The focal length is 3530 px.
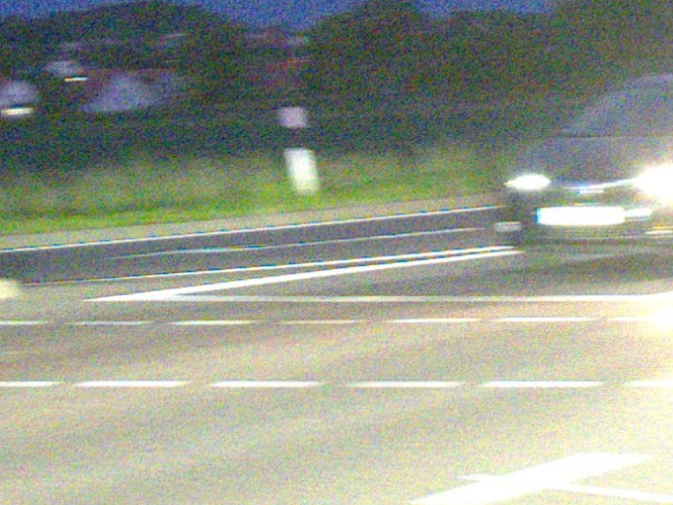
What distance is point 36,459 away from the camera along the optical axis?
47.9 ft

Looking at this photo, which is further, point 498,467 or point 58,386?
point 58,386

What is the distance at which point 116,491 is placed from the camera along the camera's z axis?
44.3ft

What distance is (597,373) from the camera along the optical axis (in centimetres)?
1773

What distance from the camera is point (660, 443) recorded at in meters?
14.5

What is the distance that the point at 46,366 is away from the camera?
1909cm

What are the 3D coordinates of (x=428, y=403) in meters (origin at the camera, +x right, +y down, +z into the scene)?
(0.43, 0.70, 16.55)

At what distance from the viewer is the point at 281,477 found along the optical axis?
13780 mm

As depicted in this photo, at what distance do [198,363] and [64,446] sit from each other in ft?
12.4

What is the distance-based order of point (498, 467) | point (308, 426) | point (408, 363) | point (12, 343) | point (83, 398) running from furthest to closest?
1. point (12, 343)
2. point (408, 363)
3. point (83, 398)
4. point (308, 426)
5. point (498, 467)

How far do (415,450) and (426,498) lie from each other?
1724 mm

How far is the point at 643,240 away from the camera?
25.9 metres

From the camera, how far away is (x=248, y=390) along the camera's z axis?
56.9ft

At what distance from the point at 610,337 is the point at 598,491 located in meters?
6.78

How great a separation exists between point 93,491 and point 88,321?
896cm

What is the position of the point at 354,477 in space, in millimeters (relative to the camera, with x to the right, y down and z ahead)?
(68, 861, 13677)

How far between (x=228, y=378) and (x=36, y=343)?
9.51 feet

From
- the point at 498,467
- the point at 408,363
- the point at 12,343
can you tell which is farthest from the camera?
the point at 12,343

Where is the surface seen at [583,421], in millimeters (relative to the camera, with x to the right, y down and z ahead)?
(1087, 734, 15590)

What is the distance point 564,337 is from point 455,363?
4.67 ft

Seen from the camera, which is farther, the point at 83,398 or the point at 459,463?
the point at 83,398

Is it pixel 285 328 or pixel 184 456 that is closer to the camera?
pixel 184 456

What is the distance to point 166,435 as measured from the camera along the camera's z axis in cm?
1542
